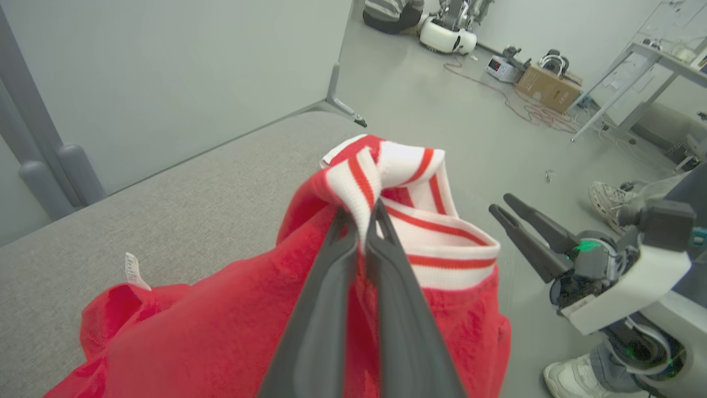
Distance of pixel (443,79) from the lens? 2.02 m
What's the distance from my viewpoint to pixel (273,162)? 0.41 m
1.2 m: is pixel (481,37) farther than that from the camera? yes
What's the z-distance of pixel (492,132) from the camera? 1.58 m
